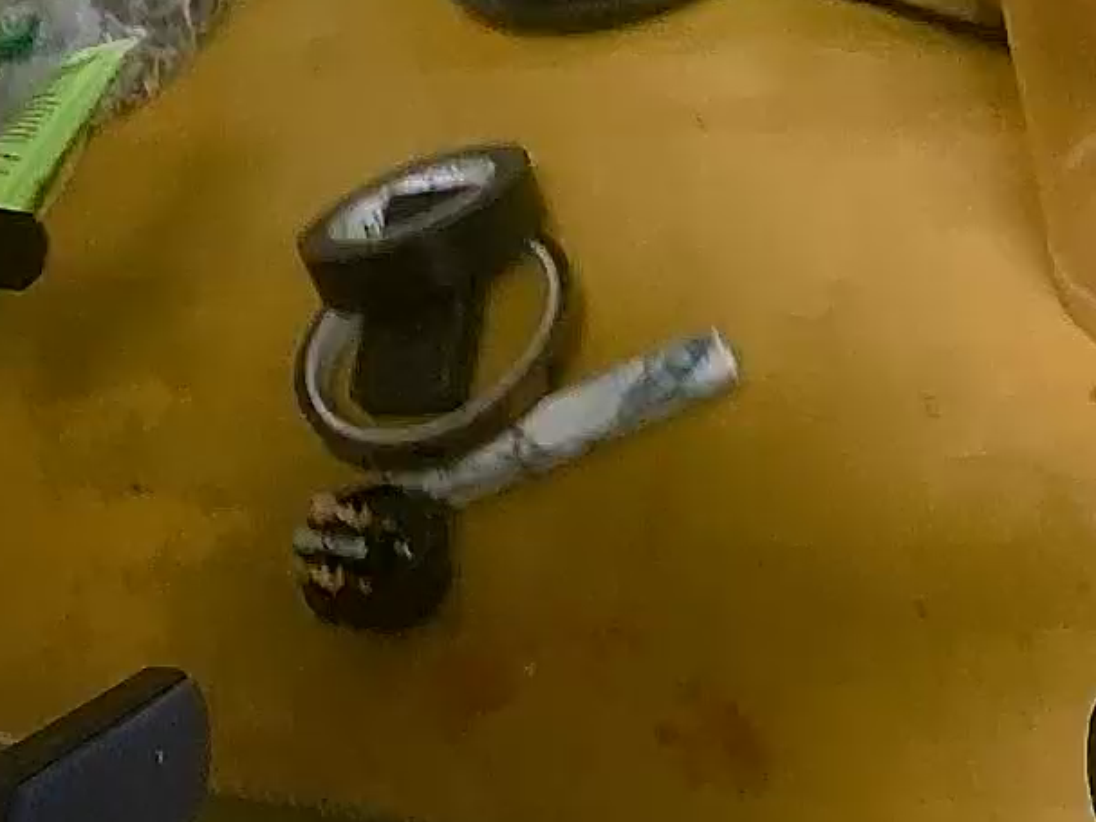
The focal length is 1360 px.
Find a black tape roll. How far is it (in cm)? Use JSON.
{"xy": [452, 217], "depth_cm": 37.3}
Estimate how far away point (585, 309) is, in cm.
39.0
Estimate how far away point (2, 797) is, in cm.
8.8
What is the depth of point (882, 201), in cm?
38.2
